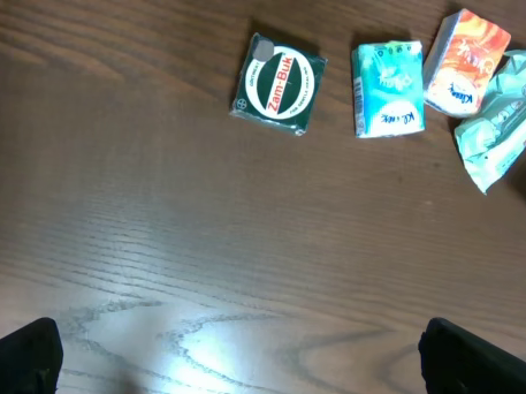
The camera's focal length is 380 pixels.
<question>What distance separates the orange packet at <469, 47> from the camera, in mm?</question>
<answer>305 millimetres</answer>
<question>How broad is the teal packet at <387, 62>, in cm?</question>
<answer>5.5 centimetres</answer>
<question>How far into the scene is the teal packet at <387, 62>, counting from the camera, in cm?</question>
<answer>29.9 centimetres</answer>
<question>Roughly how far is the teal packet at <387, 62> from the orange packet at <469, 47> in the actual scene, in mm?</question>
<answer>72 millimetres</answer>
